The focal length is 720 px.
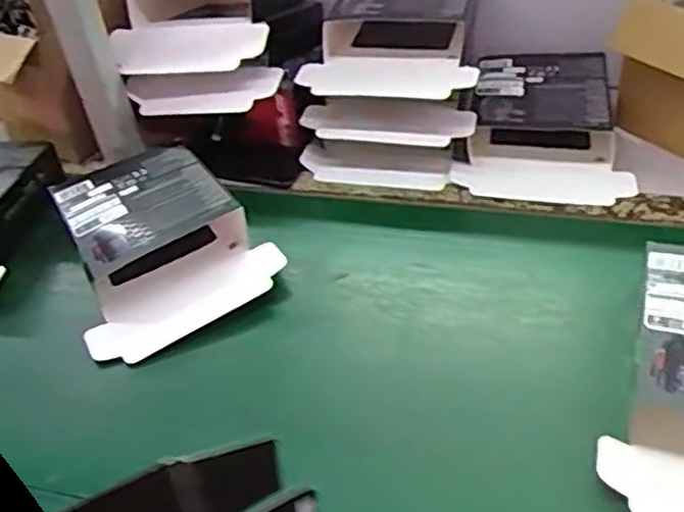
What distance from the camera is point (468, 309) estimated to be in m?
0.688

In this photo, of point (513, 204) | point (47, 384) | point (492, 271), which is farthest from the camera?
point (513, 204)

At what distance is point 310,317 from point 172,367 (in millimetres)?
136

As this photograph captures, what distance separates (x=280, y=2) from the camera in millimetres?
886

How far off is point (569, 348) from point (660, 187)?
272mm

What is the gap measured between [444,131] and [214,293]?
325 millimetres

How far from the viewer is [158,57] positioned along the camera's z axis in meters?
0.807

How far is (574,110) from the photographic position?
2.748 feet

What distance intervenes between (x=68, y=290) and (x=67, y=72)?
256mm

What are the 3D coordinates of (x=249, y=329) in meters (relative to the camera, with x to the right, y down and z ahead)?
(-0.088, 0.070, 0.682)

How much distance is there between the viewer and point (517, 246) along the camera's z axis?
0.756m

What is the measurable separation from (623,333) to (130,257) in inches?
18.42

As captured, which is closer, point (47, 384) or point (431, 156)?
point (47, 384)

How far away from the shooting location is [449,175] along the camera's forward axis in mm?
842

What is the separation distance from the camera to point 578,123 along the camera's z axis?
2.750 feet

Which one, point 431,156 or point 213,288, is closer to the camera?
point 213,288

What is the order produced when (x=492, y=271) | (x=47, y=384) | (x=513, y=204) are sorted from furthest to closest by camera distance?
1. (x=513, y=204)
2. (x=492, y=271)
3. (x=47, y=384)

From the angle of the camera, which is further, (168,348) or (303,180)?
(303,180)

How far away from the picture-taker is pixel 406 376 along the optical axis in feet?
2.127

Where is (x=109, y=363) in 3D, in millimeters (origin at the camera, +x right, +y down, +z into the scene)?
(-214, 99, 661)

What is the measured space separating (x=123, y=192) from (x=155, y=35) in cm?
19.3

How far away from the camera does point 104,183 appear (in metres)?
0.763

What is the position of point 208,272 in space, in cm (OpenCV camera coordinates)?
(-13.4, 1.7, 72.5)
